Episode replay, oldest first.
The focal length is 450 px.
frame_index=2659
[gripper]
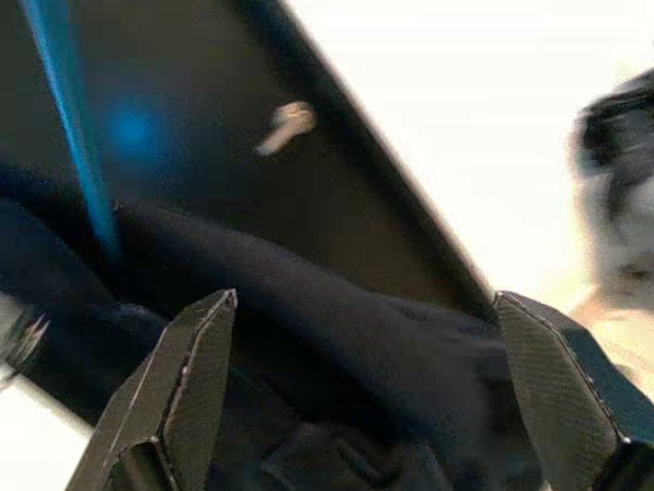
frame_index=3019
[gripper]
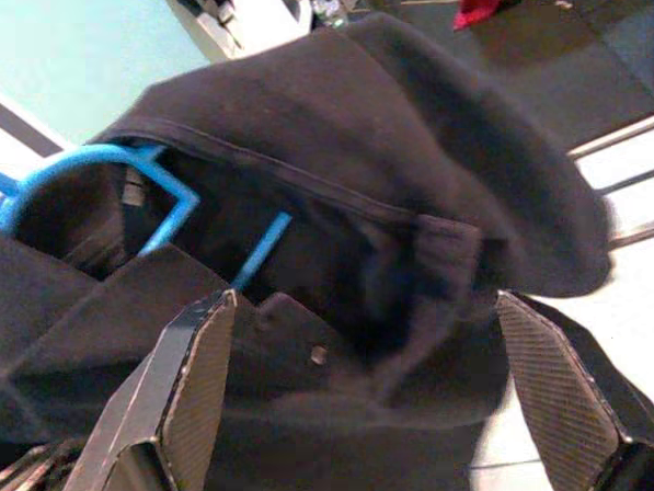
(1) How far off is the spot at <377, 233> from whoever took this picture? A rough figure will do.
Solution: 17 cm.
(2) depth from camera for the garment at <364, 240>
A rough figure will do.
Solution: 17 cm.
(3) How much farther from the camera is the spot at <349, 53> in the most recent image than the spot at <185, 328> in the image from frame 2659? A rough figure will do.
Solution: 7 cm.
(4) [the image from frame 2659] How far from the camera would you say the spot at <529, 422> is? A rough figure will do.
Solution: 9 cm.
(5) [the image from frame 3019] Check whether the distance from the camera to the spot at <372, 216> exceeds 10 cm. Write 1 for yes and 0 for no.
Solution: 1
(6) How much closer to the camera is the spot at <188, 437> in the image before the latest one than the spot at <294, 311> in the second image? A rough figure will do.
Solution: 9 cm.
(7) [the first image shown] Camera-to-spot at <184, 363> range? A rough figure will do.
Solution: 8 cm.
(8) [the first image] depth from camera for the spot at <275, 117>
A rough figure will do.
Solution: 96 cm.
